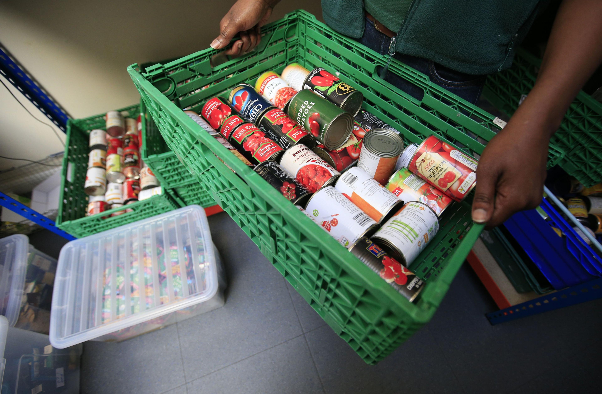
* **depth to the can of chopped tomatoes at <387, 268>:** 19 inches
